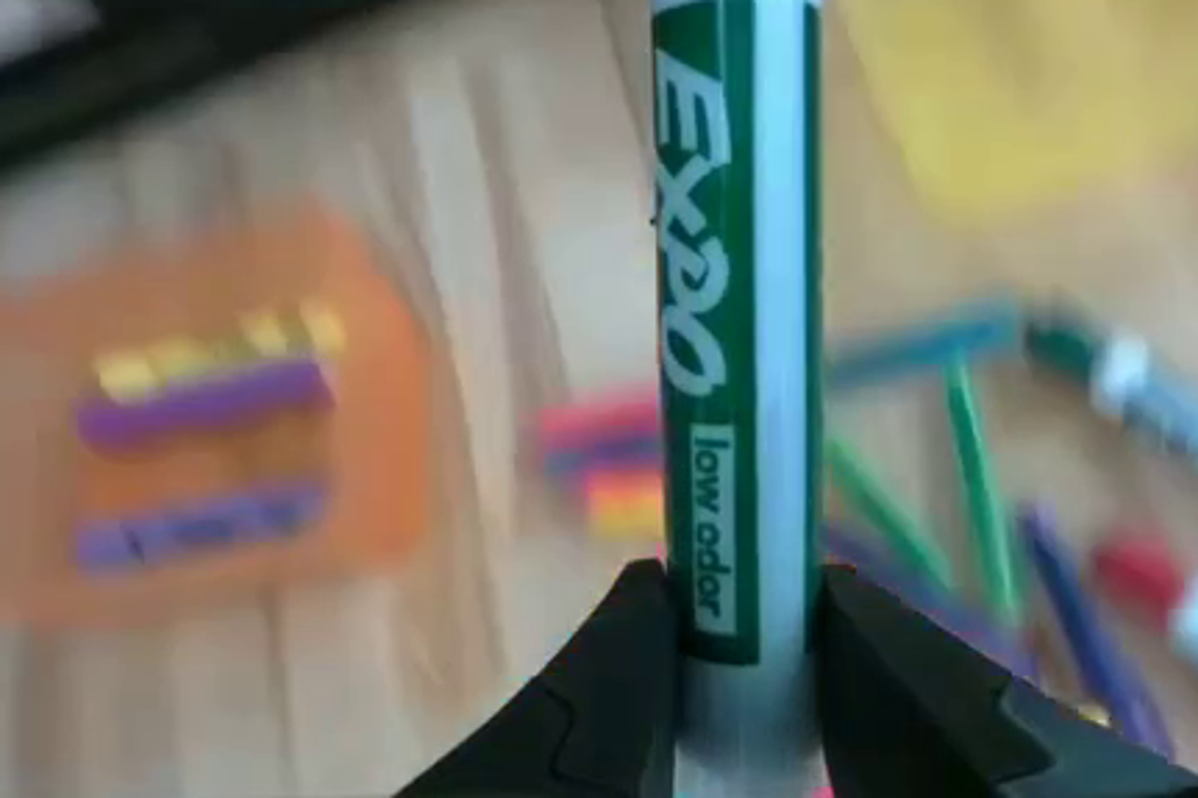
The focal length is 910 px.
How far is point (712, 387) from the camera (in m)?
0.091
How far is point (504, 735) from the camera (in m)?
0.066
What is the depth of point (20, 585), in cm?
35.7
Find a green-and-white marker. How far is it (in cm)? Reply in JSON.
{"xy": [737, 9], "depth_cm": 8.3}
